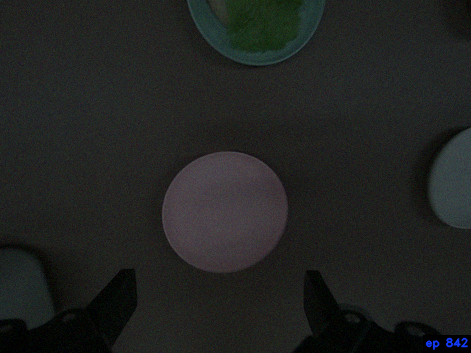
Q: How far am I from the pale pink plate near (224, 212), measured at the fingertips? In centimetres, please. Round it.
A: The distance from the fingertips to the pale pink plate near (224, 212) is 31 cm.
